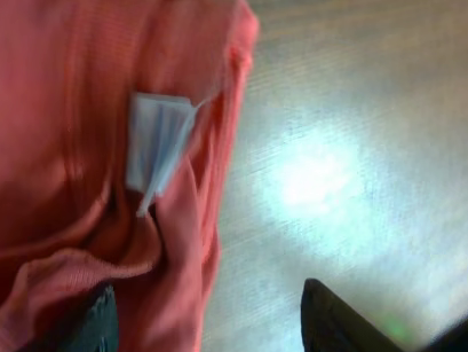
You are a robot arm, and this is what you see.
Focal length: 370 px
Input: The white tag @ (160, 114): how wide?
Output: 0.9 in
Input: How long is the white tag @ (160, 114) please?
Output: 1.8 in
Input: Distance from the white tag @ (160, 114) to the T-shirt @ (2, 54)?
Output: 2.8 in
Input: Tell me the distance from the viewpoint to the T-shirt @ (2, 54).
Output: 6.1 in
